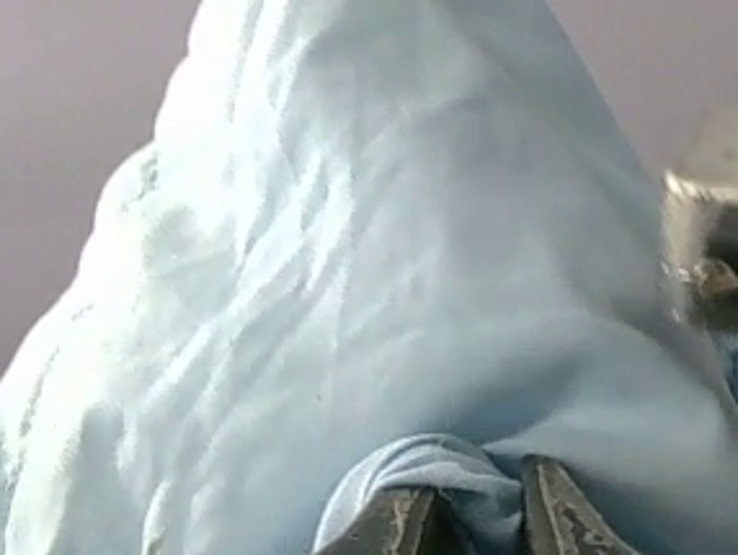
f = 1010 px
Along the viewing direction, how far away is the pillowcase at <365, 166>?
17.4 centimetres.
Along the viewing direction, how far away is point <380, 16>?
19.0 centimetres.
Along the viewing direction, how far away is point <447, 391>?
14.8 centimetres.
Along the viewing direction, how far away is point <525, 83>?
19.5 centimetres.
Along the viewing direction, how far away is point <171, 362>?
17.0 centimetres.
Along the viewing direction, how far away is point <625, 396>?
14.7 centimetres.
